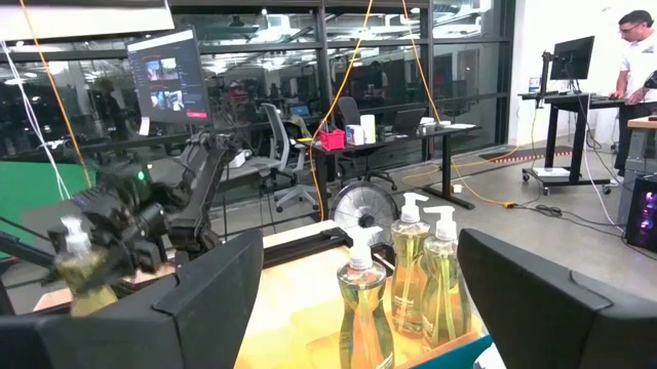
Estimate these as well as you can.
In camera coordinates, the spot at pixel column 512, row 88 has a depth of 202.8 in.
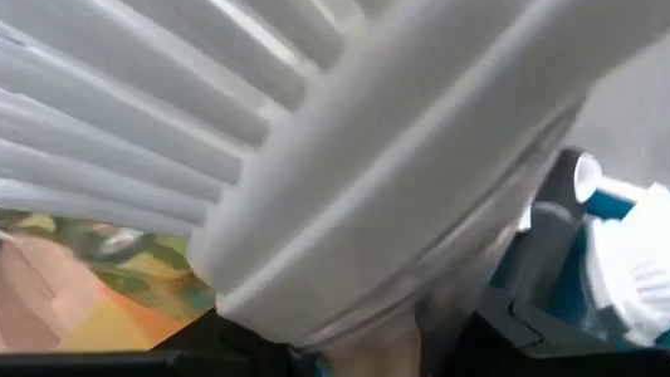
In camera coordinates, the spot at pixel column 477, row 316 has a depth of 2.8 in.
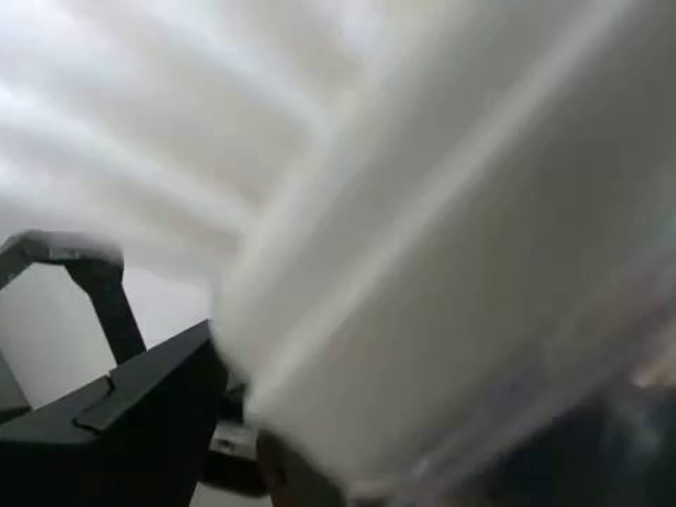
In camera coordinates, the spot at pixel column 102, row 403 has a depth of 2.6 in.
